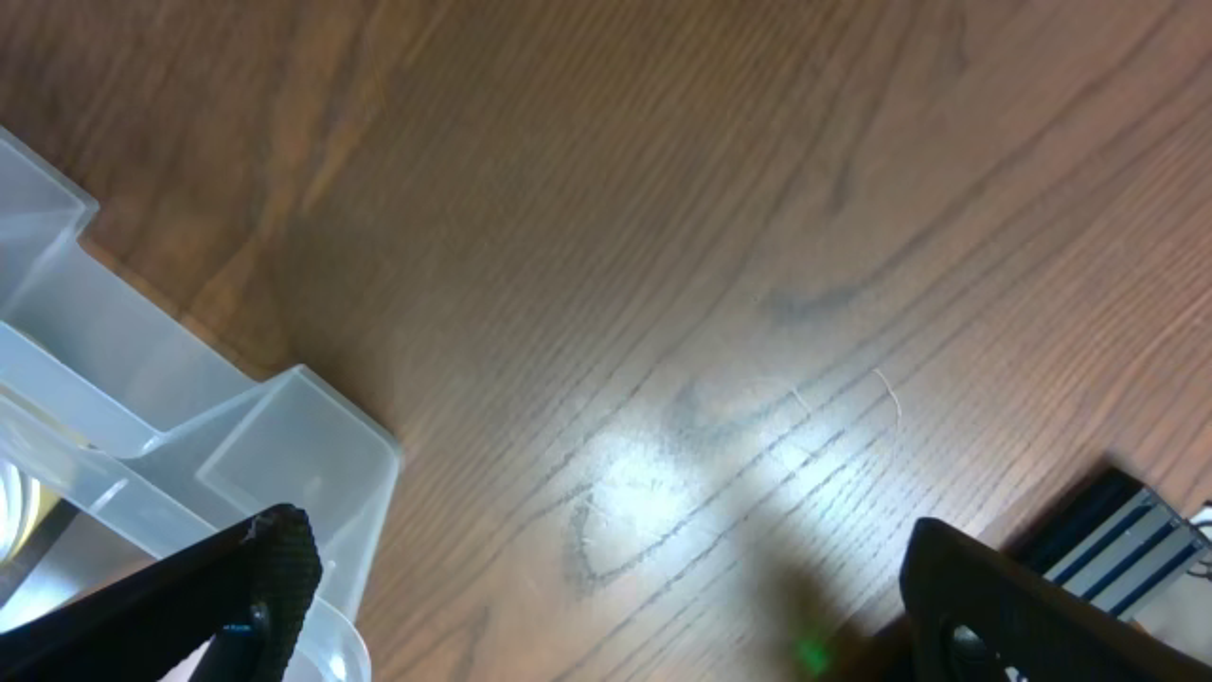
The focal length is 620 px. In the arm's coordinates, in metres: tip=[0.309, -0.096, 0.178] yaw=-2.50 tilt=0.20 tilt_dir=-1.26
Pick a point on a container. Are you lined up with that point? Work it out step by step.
Container: pixel (127, 425)
Where the gripper would land: (575, 315)
Offset right in the image ≈ -0.133 m
Offset up in the image ≈ -0.011 m
Image right, in the arm's axes = (cos(yaw), sin(yaw)) = (cos(-2.50), sin(-2.50)) = (-0.801, -0.598)
Image up, in the arm's axes = (-sin(yaw), cos(yaw)) = (0.598, -0.801)
Move = offset right * image right + offset up * image up = -0.133 * (-0.801, -0.598) + (-0.011) * (0.598, -0.801) = (0.100, 0.088) m
Goal = tip + move = (0.309, -0.096) + (0.100, 0.088) = (0.409, -0.008) m
Distance to move = sqrt(0.100^2 + 0.088^2) = 0.133 m
Lined up (within 0.02 m)? 0.133 >= 0.02, so no
